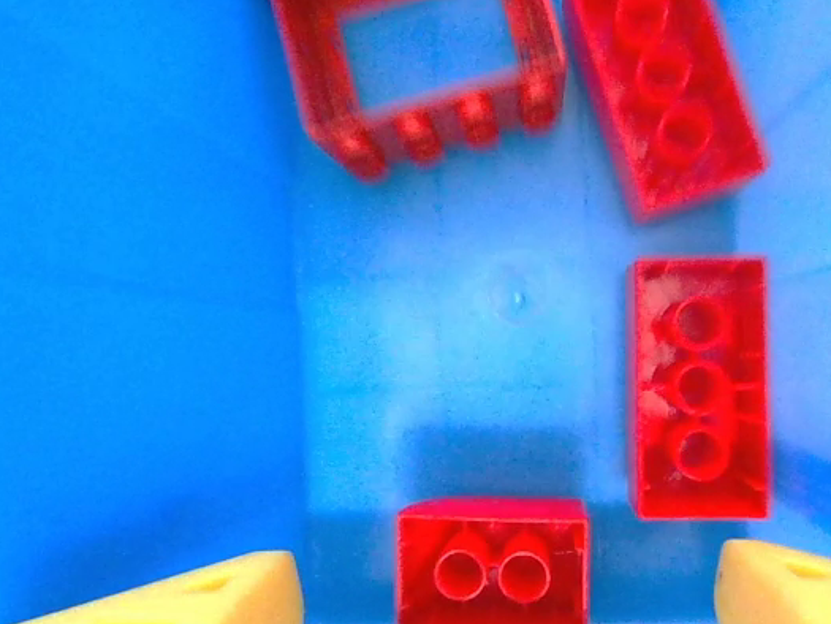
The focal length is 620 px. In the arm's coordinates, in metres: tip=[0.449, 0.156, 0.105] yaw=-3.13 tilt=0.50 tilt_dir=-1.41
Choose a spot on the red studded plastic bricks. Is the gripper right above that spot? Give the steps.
Red studded plastic bricks: at (698, 388)
Where the gripper would land: (530, 480)
Offset right in the image: about 0.044 m
Offset up in the image: about 0.025 m
Image right, in the arm's axes = (cos(yaw), sin(yaw)) = (cos(-3.13), sin(-3.13)) = (-1.000, -0.012)
Image up, in the arm's axes = (-sin(yaw), cos(yaw)) = (0.012, -1.000)
Move = offset right * image right + offset up * image up = 0.044 * (-1.000, -0.012) + 0.025 * (0.012, -1.000) = (-0.044, -0.026) m
Goal = tip + move = (0.449, 0.156) + (-0.044, -0.026) = (0.405, 0.130) m
Length of the move = sqrt((-0.044)^2 + (-0.026)^2) = 0.051 m
Lined up (within 0.02 m)? 0.051 >= 0.02, so no
